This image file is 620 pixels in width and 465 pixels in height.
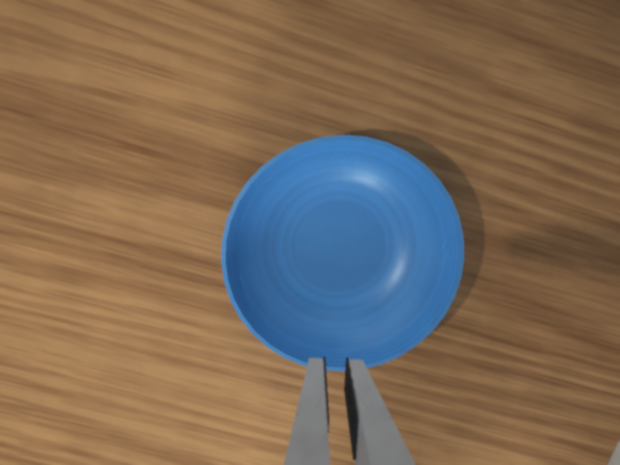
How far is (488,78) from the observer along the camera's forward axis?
12.47 inches

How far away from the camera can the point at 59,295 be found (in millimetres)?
344

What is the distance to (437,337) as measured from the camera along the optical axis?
35.6cm

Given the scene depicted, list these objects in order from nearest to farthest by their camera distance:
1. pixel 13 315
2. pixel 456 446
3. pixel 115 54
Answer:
pixel 115 54 → pixel 13 315 → pixel 456 446

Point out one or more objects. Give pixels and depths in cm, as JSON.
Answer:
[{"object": "bowl", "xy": [342, 252], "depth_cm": 33.6}]

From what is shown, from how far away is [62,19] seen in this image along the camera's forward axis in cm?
30.4

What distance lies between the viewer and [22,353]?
1.157 feet

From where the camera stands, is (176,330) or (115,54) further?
(176,330)

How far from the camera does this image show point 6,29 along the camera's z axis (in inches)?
12.00

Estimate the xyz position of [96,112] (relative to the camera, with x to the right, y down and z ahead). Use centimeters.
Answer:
(-15.5, -8.7, 31.7)

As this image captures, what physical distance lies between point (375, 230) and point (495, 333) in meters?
0.134

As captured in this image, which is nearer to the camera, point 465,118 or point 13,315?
point 465,118

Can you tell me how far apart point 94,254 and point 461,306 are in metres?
0.292

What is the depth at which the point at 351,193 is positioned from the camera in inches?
12.87

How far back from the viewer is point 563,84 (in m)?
0.318

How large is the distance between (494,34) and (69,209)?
1.109ft

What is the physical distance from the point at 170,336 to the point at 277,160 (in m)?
0.174

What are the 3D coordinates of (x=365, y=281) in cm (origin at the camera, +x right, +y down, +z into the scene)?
(4.4, 3.8, 34.1)
